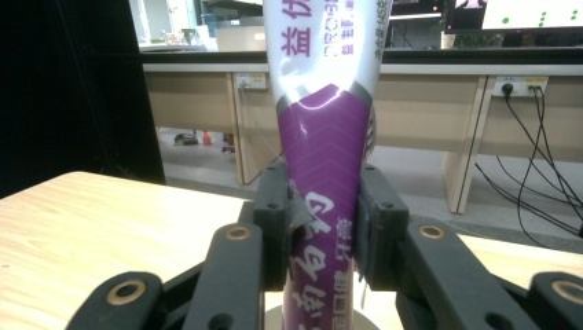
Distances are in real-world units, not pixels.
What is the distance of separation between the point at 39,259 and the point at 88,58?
1168mm

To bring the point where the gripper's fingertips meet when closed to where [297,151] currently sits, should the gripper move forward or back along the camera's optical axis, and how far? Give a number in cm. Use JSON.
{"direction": "back", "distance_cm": 2.9}

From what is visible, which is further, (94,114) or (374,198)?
(94,114)

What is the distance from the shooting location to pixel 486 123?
4.151ft

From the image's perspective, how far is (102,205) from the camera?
0.433 m

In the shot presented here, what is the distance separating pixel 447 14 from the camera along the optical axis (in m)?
1.413

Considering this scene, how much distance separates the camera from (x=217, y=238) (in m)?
0.065

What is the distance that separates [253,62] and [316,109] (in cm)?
99.3

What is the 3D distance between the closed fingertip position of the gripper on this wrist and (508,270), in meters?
0.285

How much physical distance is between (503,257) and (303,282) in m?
0.313

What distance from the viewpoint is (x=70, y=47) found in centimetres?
114.8

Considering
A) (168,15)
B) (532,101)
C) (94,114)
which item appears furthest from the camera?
(168,15)

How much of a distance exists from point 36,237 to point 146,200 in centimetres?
13.1

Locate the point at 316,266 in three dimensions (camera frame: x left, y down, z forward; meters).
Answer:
(-0.007, 0.028, 0.084)

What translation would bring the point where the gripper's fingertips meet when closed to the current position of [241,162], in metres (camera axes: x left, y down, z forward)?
(0.303, -0.021, 1.658)

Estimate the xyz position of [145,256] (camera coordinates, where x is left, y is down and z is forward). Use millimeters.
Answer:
(161, 100, 328)

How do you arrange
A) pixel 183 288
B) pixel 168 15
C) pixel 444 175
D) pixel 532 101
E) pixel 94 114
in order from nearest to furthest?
pixel 183 288, pixel 532 101, pixel 94 114, pixel 444 175, pixel 168 15

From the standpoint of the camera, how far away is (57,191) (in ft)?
1.568

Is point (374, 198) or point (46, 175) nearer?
point (374, 198)

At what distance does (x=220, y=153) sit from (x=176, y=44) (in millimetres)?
845

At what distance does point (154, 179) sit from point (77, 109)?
1.412 feet

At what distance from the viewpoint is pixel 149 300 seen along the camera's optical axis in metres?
0.053

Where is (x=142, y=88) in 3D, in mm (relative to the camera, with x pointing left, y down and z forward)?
(605, -312, 1210)

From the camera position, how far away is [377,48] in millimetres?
80

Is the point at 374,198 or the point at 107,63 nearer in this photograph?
the point at 374,198

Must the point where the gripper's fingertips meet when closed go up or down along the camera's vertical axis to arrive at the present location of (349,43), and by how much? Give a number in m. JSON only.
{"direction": "up", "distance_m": 0.038}

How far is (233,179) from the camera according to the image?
1916mm
